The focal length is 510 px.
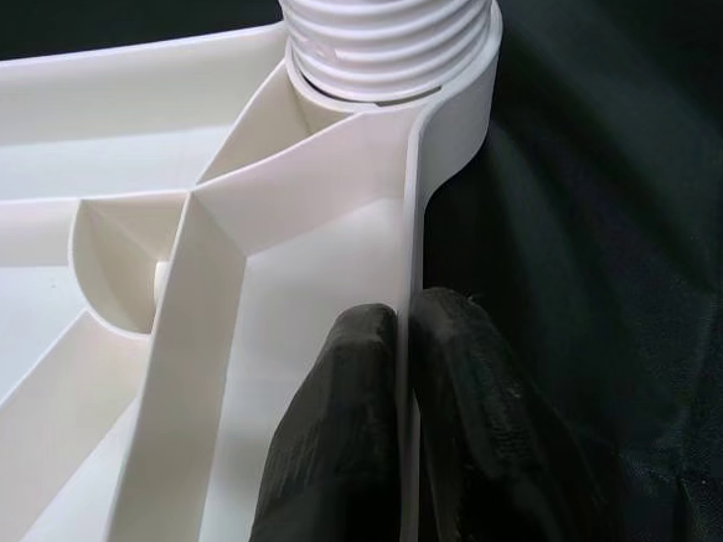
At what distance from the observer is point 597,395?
4.56 inches

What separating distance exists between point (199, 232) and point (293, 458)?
0.311 feet

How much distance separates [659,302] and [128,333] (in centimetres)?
13.7

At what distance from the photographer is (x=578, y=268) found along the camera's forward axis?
0.428ft

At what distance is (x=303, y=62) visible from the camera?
0.120 m

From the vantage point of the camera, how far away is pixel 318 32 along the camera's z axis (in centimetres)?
10.9

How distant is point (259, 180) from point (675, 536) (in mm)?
126

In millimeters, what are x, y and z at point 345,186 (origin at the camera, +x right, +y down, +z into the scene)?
(-5, -24, 142)

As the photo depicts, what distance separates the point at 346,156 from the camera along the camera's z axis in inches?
5.22

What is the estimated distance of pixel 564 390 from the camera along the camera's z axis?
0.118m

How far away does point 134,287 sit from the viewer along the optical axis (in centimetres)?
15.1

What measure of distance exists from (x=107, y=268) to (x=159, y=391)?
0.049 m

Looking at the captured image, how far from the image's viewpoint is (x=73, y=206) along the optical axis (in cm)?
14.8

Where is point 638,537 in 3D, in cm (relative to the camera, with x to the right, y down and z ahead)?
(5.6, 5.5, 10.2)

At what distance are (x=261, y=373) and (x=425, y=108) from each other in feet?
0.265

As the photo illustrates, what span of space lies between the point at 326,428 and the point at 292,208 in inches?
3.74

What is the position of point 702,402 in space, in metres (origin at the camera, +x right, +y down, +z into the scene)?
(0.075, 0.029, 0.110)

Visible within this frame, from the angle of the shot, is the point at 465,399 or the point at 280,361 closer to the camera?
the point at 465,399

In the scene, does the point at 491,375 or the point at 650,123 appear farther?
the point at 650,123

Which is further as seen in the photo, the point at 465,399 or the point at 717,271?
the point at 717,271

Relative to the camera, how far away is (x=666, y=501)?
0.340 ft
